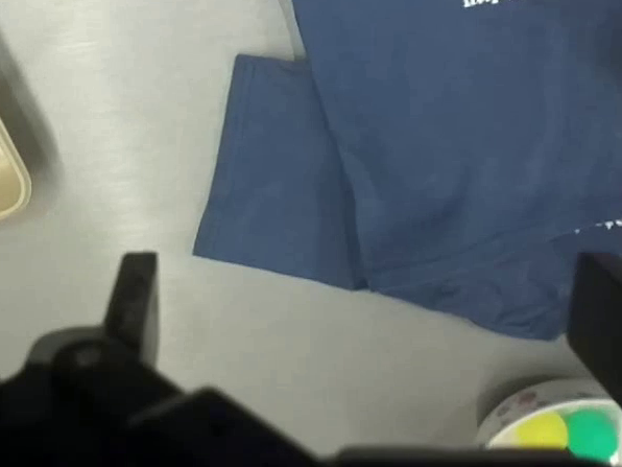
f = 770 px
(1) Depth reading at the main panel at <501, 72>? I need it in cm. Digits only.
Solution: 56.2
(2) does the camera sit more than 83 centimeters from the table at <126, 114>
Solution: no
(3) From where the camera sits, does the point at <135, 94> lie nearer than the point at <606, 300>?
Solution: no
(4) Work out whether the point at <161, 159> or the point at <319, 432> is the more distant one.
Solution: point at <319, 432>
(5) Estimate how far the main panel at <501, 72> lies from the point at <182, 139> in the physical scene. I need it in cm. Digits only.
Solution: 24.0
